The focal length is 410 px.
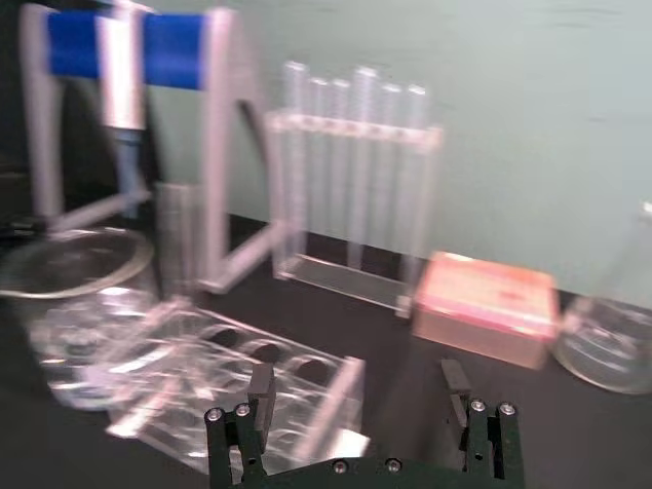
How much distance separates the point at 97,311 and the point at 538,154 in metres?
0.68

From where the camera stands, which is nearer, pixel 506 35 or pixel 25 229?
pixel 25 229

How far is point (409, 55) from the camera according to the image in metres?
0.69

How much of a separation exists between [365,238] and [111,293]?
2.214 ft

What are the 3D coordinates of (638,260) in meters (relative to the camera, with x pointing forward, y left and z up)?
(0.314, -0.245, -0.013)

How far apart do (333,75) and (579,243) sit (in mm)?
545

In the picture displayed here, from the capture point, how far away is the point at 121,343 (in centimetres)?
29.7

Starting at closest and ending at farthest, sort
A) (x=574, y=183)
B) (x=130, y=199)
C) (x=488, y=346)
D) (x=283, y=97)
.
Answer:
(x=488, y=346), (x=130, y=199), (x=574, y=183), (x=283, y=97)

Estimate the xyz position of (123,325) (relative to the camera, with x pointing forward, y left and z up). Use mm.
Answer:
(292, 147, -59)

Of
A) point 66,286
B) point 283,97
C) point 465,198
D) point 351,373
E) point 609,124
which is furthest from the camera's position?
point 283,97

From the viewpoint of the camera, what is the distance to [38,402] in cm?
31.8

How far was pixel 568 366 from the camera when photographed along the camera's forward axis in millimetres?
359

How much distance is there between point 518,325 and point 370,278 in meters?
0.17

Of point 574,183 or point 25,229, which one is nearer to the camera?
point 25,229

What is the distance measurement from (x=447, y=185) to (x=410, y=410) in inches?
21.08

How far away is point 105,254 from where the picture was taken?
33.2 cm

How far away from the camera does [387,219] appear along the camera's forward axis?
85.9cm

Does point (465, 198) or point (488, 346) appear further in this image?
point (465, 198)

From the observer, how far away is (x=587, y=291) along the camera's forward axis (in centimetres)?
74.6

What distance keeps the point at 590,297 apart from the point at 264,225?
40.7 centimetres

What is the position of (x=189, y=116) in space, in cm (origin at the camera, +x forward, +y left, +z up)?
(93.1, 31.5, 29.5)

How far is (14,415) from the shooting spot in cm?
30.8

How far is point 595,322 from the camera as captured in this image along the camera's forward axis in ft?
1.12
